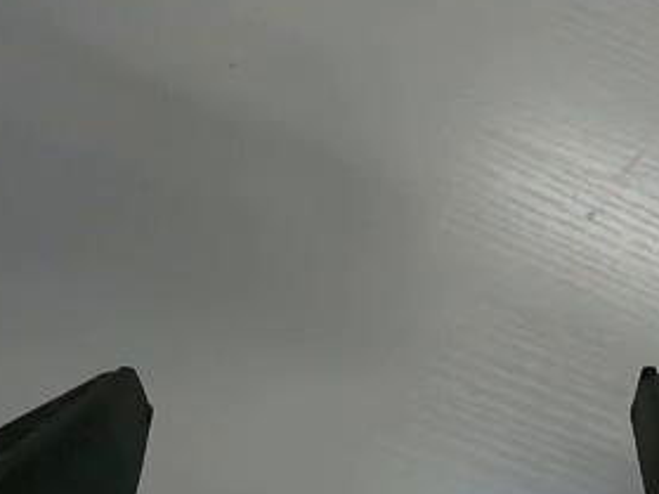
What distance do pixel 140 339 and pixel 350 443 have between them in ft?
0.24

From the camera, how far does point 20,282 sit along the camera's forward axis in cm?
29.0

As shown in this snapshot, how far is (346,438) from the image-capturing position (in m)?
0.30

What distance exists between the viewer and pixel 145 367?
0.29 m

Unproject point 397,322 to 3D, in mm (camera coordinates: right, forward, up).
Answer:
(22, 290, -24)

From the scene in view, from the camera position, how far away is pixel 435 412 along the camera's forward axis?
29.5 centimetres

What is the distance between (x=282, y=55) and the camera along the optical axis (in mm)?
278

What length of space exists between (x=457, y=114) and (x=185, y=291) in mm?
99

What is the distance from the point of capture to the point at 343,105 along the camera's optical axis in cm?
28.0

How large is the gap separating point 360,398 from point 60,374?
93 mm

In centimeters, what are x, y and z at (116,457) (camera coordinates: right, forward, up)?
(-3.1, 14.0, -3.1)

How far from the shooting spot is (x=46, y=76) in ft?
0.92

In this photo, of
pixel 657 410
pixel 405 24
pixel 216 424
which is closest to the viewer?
pixel 657 410

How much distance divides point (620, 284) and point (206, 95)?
5.52 inches

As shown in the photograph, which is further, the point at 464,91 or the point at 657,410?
the point at 464,91

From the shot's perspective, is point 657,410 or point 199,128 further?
point 199,128

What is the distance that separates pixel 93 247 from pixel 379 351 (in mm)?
93

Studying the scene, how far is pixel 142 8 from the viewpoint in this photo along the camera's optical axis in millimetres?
277

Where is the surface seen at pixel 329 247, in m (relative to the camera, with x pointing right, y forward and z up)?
(0.001, 0.287, 0.000)

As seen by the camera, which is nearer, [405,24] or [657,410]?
[657,410]

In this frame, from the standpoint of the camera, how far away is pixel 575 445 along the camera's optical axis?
0.30m

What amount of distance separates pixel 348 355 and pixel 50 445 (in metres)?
0.18

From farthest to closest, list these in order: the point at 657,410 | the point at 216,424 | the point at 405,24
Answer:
the point at 216,424
the point at 405,24
the point at 657,410
